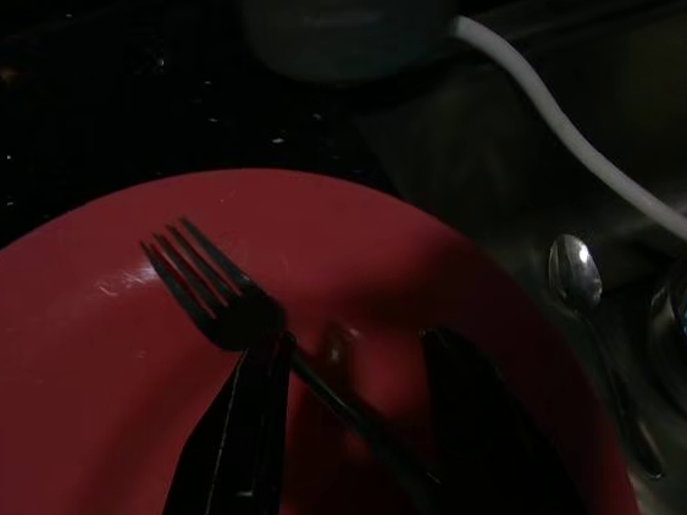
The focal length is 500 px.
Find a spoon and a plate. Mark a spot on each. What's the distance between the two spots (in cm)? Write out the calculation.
Spoon: at (572, 273), depth ≈ 39.9 cm
Plate: at (73, 380), depth ≈ 15.6 cm
Difference across the image ≈ 28.5 cm
Depth difference = 39.9 - 15.6 = 24.3 cm
Distance = √(difference across the image² + depth difference²) = √(28.5² + 24.3²) = 37.5 cm
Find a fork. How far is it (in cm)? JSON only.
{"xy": [220, 298], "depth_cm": 16.2}
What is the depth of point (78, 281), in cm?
16.7
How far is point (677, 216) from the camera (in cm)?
30.0
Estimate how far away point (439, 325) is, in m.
0.134
